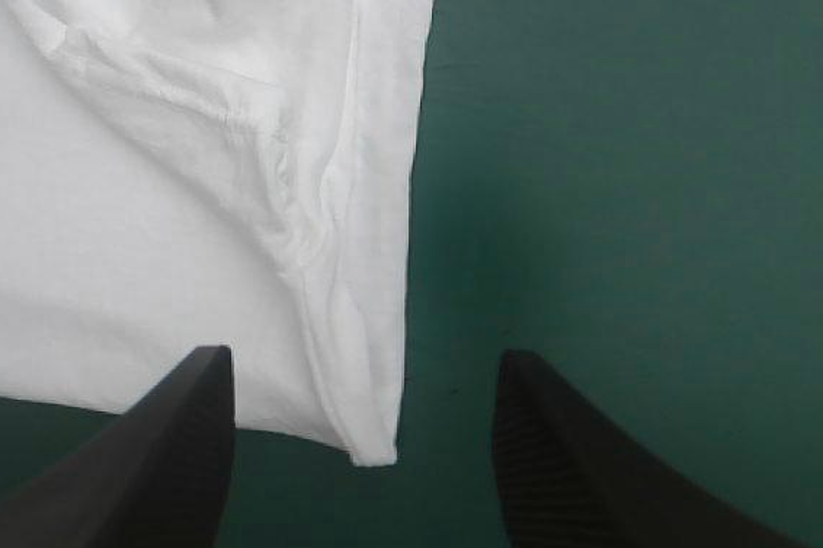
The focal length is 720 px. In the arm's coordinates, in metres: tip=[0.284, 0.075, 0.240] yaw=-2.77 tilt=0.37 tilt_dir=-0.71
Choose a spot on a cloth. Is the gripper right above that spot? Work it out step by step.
Cloth: at (172, 186)
Spot straight below the gripper: (430, 280)
Gap right in the picture ≈ -0.104 m
Gap up in the picture ≈ 0.034 m
Picture right, in the arm's axes = (cos(yaw), sin(yaw)) = (cos(-2.77), sin(-2.77)) = (-0.932, -0.363)
Picture up, in the arm's axes = (-sin(yaw), cos(yaw)) = (0.363, -0.932)
Move = gap right × picture right + gap up × picture up = -0.104 × (-0.932, -0.363) + 0.034 × (0.363, -0.932) = (0.109, 0.006) m
Goal = tip + move = (0.284, 0.075) + (0.109, 0.006) = (0.393, 0.081) m
Distance to move = √(0.109² + 0.006²) = 0.109 m
Lined up (within 0.02 m)? 0.109 ≥ 0.02, so no
